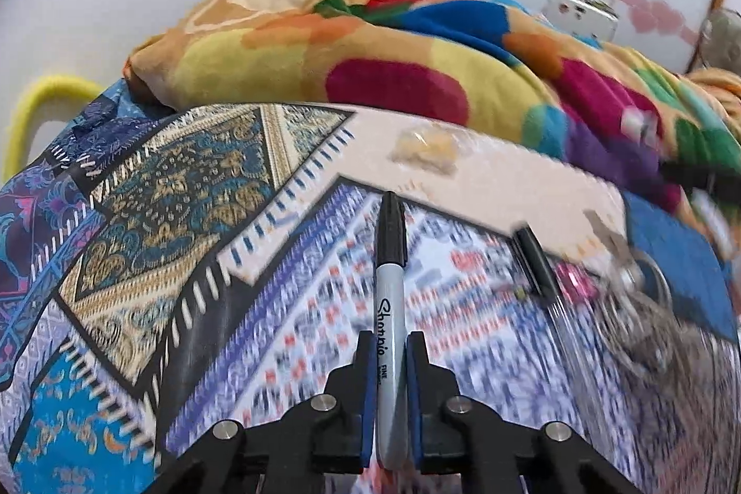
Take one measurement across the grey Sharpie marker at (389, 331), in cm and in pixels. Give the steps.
Physical size ≈ 1.3 cm
Edges: (373, 331), (406, 331)
Size in the image = 406 − 373 = 33 px
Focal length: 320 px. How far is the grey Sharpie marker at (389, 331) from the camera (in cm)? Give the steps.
Depth = focal length × physical size ÷ size in the image = 320 × 1.3 ÷ 33 = 12.6 cm
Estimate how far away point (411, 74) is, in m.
0.251
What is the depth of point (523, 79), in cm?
25.8
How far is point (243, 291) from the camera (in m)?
0.136
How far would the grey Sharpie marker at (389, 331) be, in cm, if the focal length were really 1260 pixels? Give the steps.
Depth = focal length × physical size ÷ size in the image = 1260 × 1.3 ÷ 33 = 49.6 cm
